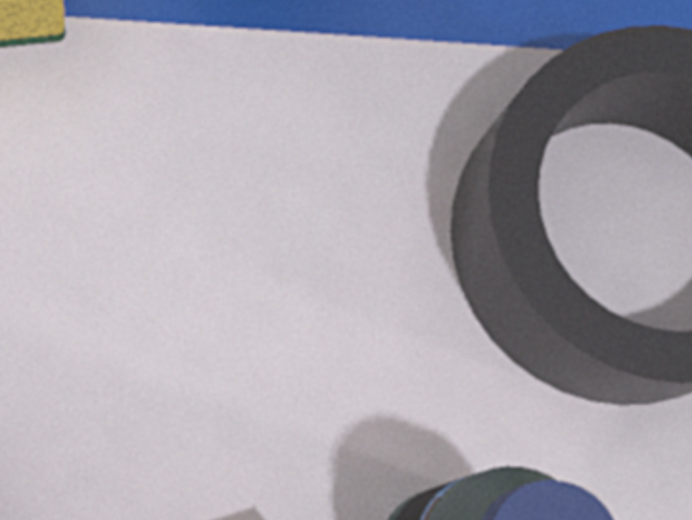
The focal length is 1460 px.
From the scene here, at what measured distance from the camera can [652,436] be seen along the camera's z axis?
1.510 feet

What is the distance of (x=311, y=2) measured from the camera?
0.48 metres

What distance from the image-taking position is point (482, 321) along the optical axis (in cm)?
45.6

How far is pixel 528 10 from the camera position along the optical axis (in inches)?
19.20

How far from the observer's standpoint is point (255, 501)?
1.433 ft

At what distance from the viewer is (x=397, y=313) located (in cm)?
45.6

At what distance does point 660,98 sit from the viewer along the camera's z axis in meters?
0.46
